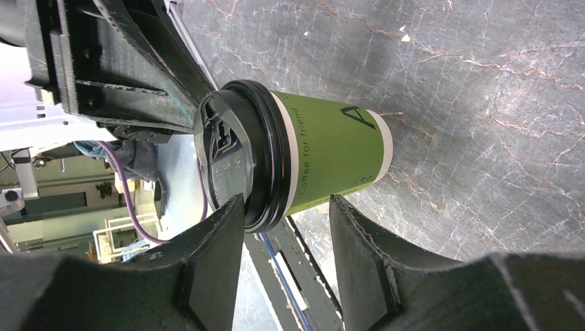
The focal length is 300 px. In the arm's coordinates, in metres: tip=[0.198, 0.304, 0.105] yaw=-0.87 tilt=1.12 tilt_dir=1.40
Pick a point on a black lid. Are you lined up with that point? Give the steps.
Black lid: at (240, 134)
Where the gripper would land if lowered straight down: (287, 200)
Error right in the picture ≈ -0.013 m
Error up in the picture ≈ 0.033 m
Picture right, in the arm's axes = (cos(yaw), sin(yaw)) = (cos(-0.87), sin(-0.87)) = (0.645, -0.764)
Picture up, in the arm's axes = (-sin(yaw), cos(yaw)) = (0.764, 0.645)
Move = error right * picture right + error up * picture up = -0.013 * (0.645, -0.764) + 0.033 * (0.764, 0.645) = (0.017, 0.031) m
Target = tip + move = (0.198, 0.304) + (0.017, 0.031) = (0.215, 0.335) m
Distance to move = sqrt(0.017^2 + 0.031^2) = 0.035 m
Lined up (within 0.02 m)? 0.035 >= 0.02, so no
